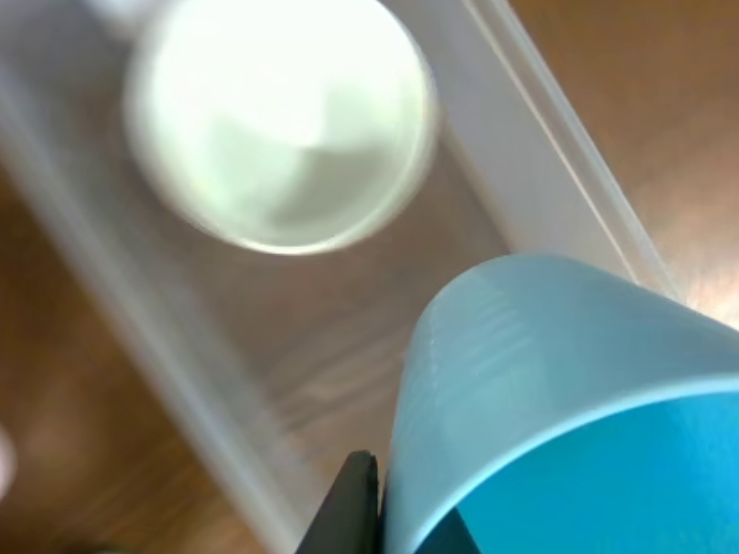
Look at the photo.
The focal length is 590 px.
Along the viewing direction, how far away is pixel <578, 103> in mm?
335 mm

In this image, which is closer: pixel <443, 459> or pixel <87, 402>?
Pixel <443, 459>

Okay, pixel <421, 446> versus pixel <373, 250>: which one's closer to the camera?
Pixel <421, 446>

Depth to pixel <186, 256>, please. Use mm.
309 mm

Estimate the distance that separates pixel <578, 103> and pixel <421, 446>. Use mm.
303 mm

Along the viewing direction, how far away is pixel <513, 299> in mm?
117 mm

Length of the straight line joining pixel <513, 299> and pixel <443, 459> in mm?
50 mm

